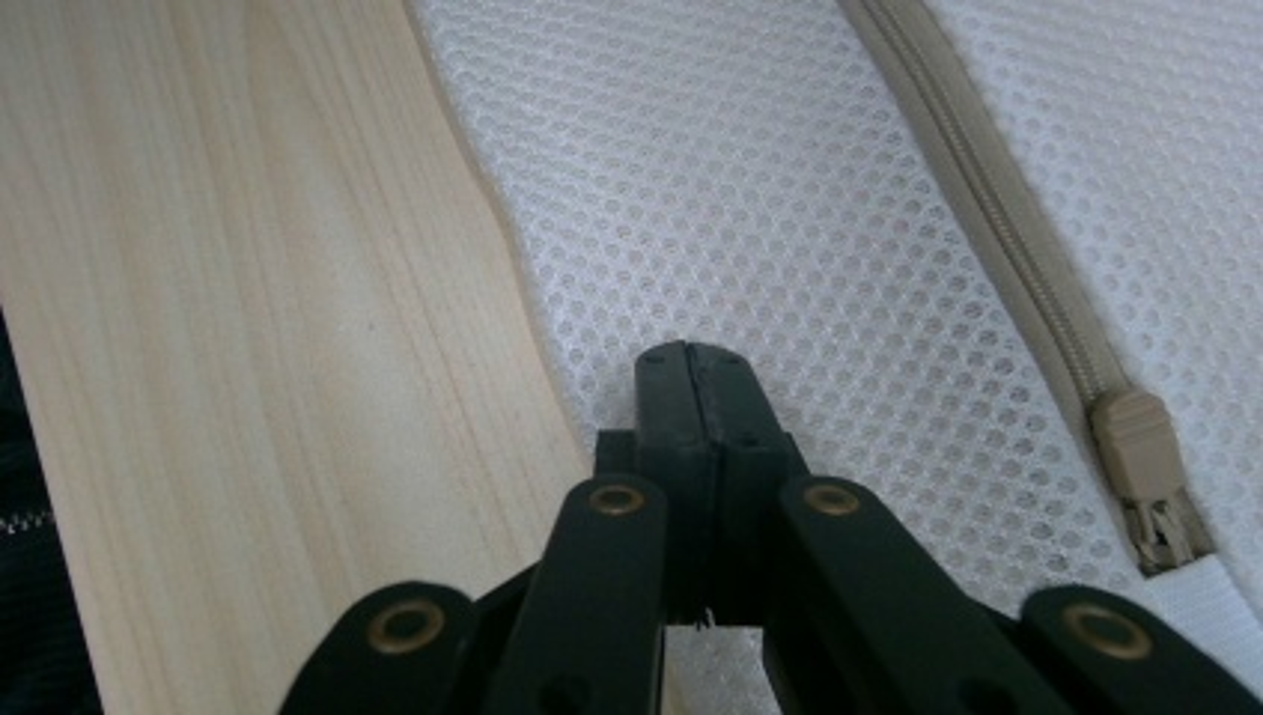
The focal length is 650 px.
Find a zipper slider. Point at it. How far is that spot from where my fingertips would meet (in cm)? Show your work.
Where the fingertips would meet: at (681, 394), depth ~ 11.2 cm
Zipper slider: at (1139, 442), depth ~ 10.4 cm
Forward = object depth - fingertip depth = 10.4 - 11.2 = -0.8 cm
Right of the fingertips ~ 7.4 cm
Down from the fingertips ~ 0.7 cm
Distance = sqrt(forward**2 + right**2 + down**2) = sqrt((-0.8)**2 + 7.4**2 + 0.7**2) = 7.5 cm
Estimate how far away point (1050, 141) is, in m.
0.116
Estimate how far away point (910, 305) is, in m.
0.114
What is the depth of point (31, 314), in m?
0.129
